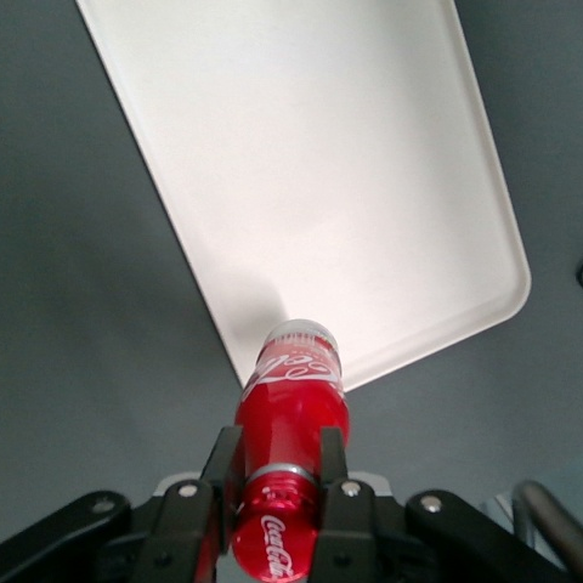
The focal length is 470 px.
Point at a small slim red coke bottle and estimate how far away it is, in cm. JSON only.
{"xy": [292, 395], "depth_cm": 17.0}
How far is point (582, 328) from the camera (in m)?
0.419
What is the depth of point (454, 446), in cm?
41.3
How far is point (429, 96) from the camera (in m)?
0.362
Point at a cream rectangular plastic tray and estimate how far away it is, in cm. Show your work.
Position in the image: (313, 134)
Opposite edges: (169, 214), (475, 83)
Apparent span = sqrt((475 - 169)^2 + (214 - 83)^2) = 333 px
Physical span: about 25.8 cm
Depth = focal length * physical span / apparent span = 470 * 25.8 / 333 = 36.4 cm
